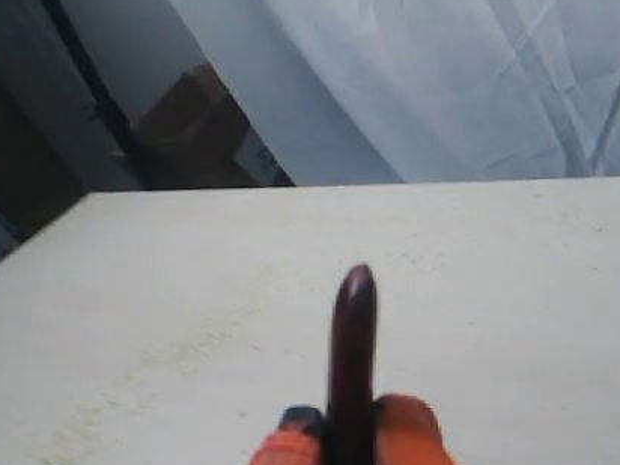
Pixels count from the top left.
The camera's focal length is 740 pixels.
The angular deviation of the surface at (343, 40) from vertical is 8 degrees.
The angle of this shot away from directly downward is 64 degrees.
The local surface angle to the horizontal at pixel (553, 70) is 89 degrees.
